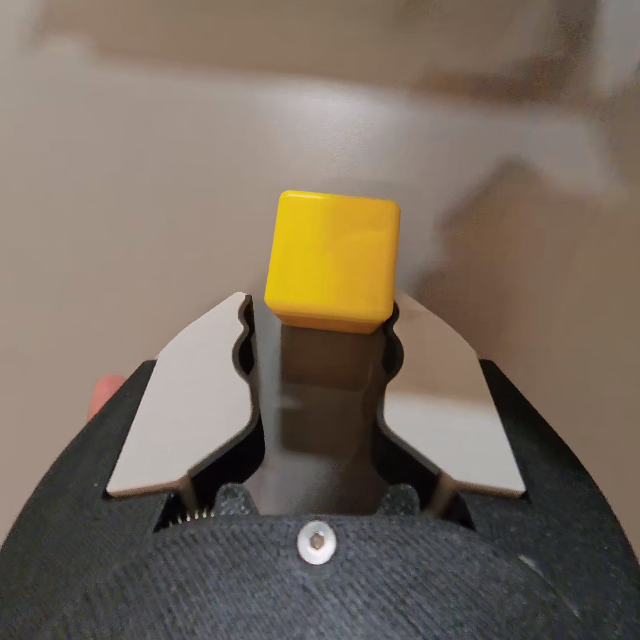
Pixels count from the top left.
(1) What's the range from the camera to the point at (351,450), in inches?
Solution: 5.3 in
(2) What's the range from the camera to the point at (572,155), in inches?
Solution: 6.1 in
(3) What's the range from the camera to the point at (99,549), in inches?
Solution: 2.1 in
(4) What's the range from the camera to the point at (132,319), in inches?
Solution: 5.8 in
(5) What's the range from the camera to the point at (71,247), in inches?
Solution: 6.1 in
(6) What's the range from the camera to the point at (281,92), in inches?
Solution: 6.5 in
